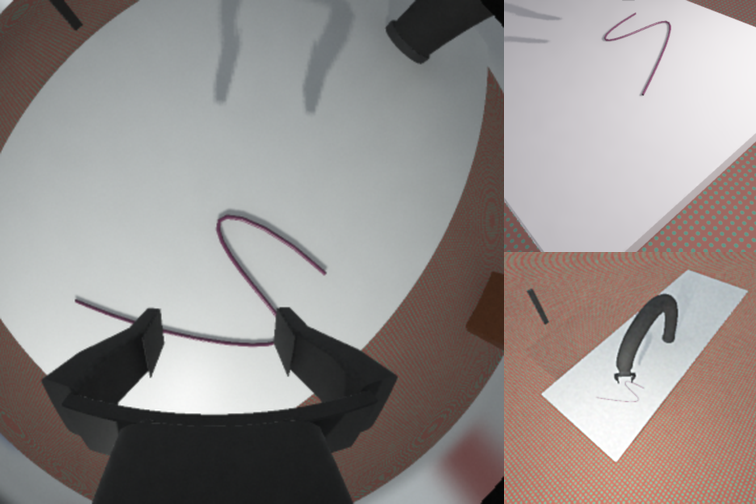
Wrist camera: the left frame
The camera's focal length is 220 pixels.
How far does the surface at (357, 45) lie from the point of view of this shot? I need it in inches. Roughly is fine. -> 8 in.
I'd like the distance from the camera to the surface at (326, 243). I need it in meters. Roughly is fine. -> 0.22 m.
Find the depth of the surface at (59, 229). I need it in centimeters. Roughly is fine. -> 18 cm.
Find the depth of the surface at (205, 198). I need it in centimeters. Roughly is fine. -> 20 cm.
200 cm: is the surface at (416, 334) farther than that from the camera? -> No.
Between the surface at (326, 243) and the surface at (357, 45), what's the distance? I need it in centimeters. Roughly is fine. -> 29 cm.
